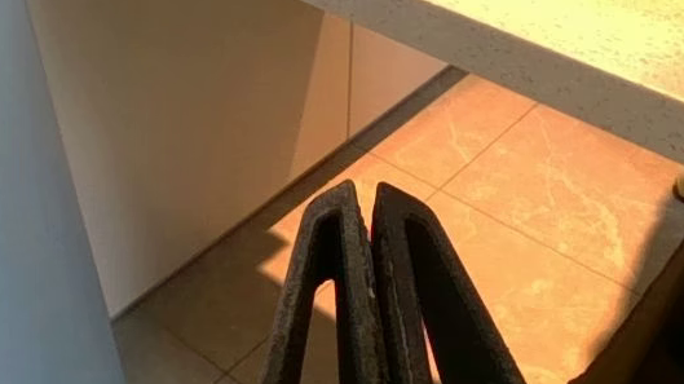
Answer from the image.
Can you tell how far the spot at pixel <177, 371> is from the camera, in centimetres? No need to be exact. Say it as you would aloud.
One hundred thirty-three centimetres

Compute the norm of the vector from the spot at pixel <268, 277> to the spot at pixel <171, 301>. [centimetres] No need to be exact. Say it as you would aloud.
Seventeen centimetres

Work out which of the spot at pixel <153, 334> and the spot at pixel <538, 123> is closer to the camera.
The spot at pixel <153, 334>

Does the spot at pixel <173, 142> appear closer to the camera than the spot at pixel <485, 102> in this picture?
Yes

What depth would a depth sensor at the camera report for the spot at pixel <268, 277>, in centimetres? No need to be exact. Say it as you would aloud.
One hundred forty-seven centimetres

